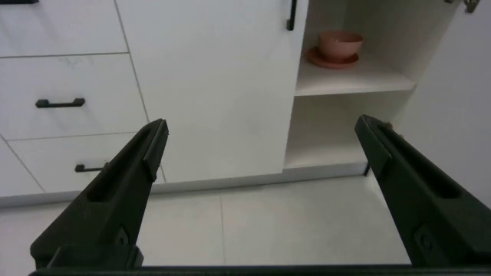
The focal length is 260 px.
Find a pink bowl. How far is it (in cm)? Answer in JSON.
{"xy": [340, 42], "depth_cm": 77.6}
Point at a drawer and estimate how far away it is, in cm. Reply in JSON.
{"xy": [90, 77], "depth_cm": 58.8}
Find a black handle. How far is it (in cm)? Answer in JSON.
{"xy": [43, 103], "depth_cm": 60.1}
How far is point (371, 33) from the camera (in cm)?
91.7
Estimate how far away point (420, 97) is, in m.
0.735
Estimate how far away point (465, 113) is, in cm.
62.8
